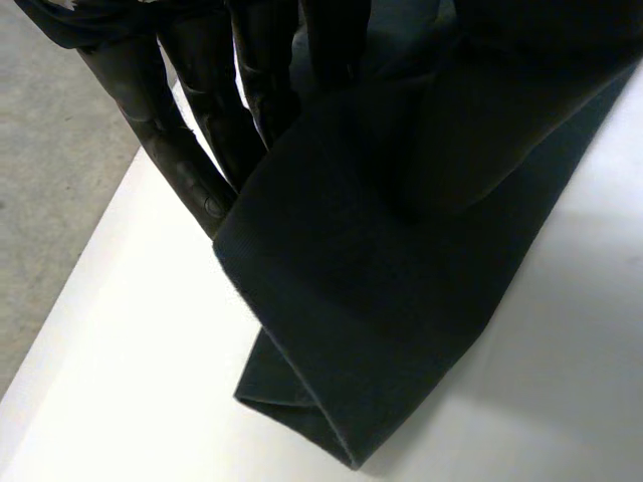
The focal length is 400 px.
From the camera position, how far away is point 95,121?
513 mm

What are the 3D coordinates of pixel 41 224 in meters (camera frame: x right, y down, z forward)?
(-0.350, -0.025, 0.488)

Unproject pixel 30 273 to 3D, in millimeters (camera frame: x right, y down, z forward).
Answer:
(-364, 37, 487)

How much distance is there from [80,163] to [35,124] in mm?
63

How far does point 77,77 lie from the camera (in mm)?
494

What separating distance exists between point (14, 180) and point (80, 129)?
3.89 inches

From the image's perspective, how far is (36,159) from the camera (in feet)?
1.566

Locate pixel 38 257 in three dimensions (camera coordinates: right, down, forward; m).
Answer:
(-0.356, 0.017, 0.491)

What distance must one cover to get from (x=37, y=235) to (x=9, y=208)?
42 mm

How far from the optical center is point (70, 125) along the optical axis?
0.496m

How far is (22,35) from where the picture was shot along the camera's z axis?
455 mm

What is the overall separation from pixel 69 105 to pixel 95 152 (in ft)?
0.201

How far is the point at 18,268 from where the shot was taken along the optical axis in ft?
1.570

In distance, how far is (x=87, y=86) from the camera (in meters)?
0.503

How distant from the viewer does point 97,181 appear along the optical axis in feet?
1.718

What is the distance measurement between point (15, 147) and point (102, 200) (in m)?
0.110

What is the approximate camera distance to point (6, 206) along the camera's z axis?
46.3cm

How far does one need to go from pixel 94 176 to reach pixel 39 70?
134 millimetres
